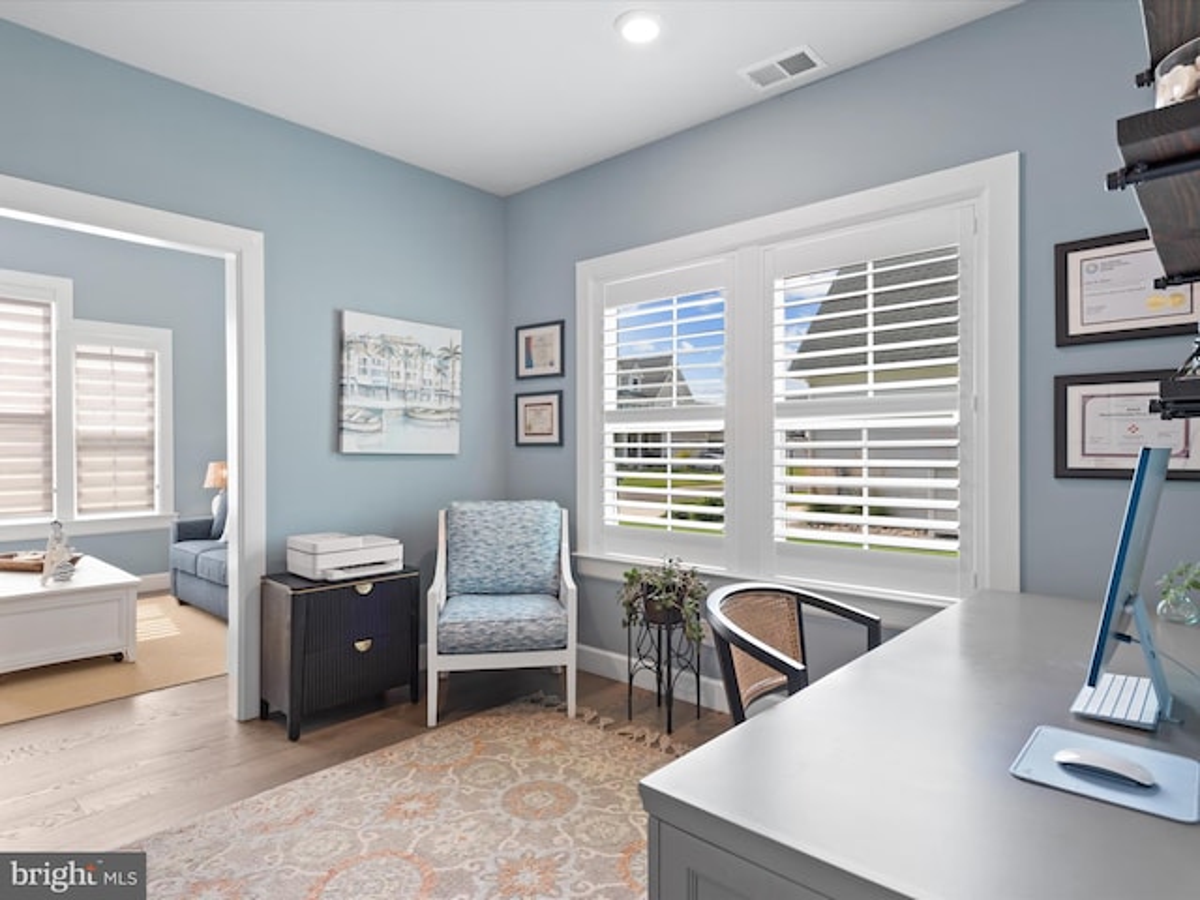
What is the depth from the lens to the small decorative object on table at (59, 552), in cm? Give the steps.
Edges: (58, 520), (51, 584)
Real size across the view ≈ 37.0 cm
Size in the image = √((58 − 51)² + (584 − 520)²) = 64 px
Focal length ≈ 700 px
Depth = focal length × real size / size in the image = 700 × 37.0 / 64 = 404.7 cm
